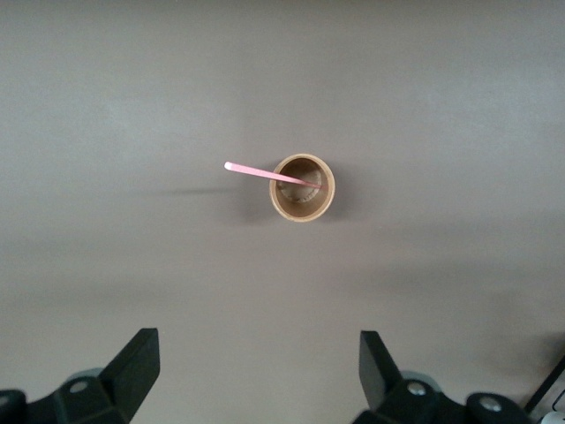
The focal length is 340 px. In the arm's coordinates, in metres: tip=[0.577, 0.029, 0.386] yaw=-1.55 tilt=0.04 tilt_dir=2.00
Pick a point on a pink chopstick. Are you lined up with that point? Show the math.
Pink chopstick: pixel (232, 167)
Spot straight below the gripper: (284, 219)
Offset right in the image ≈ -0.060 m
Offset up in the image ≈ 0.082 m
Image right, in the arm's axes = (cos(yaw), sin(yaw)) = (cos(-1.55), sin(-1.55)) = (0.021, -1.000)
Image up, in the arm's axes = (-sin(yaw), cos(yaw)) = (1.000, 0.021)
Move = offset right × image right + offset up × image up = -0.060 × (0.021, -1.000) + 0.082 × (1.000, 0.021) = (0.081, 0.062) m
Goal = tip + move = (0.577, 0.029) + (0.081, 0.062) = (0.658, 0.091) m
Length of the move = √(0.081² + 0.062²) = 0.102 m
Lined up (within 0.02 m)? 0.102 ≥ 0.02, so no
